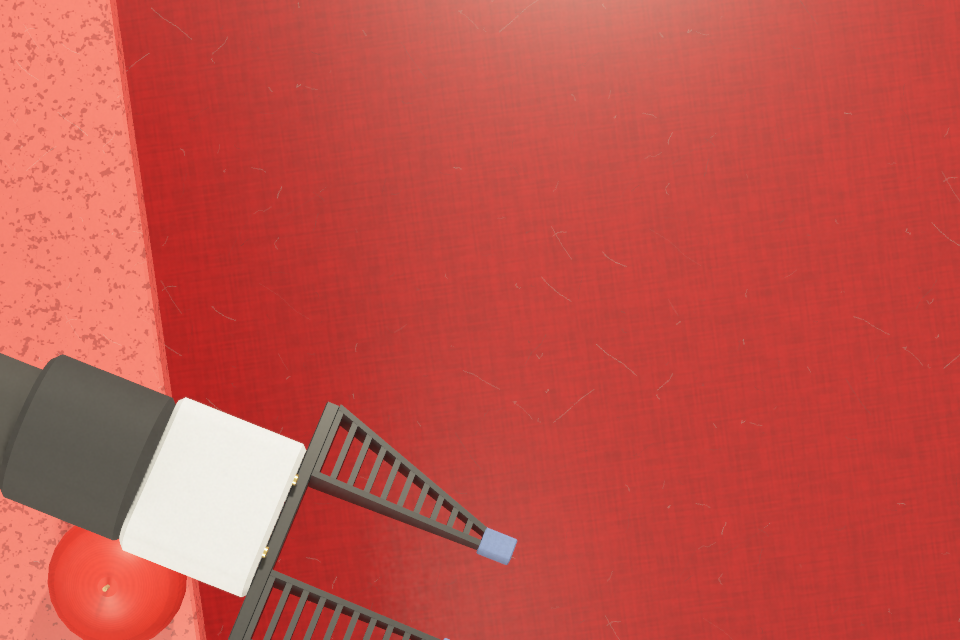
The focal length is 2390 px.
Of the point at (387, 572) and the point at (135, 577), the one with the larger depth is the point at (387, 572).
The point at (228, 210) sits seven feet from the camera.
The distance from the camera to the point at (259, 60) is seven feet.
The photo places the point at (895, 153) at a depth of seven feet.
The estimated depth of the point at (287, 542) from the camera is seven feet.
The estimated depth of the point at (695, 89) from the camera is seven feet.
